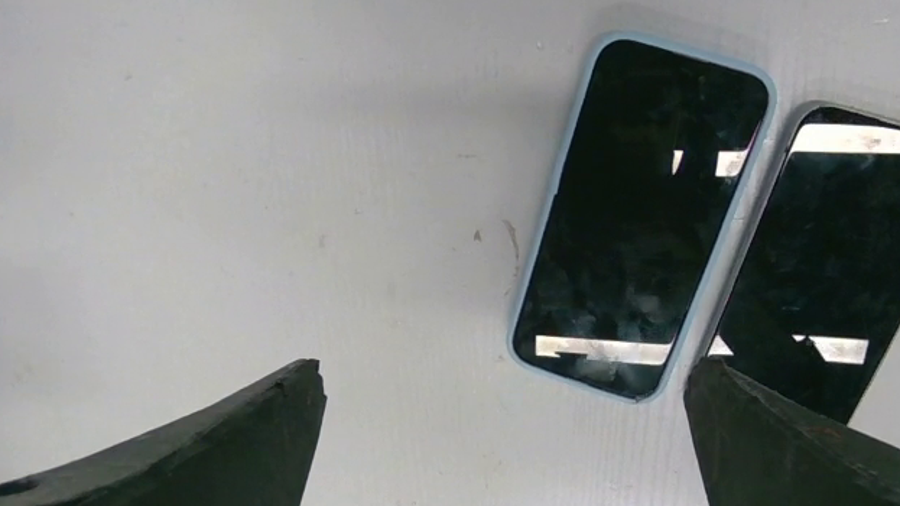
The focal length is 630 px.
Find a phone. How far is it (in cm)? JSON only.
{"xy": [675, 104], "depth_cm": 24.3}
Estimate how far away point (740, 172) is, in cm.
24.9
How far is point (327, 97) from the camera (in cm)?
27.7
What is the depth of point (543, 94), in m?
0.259
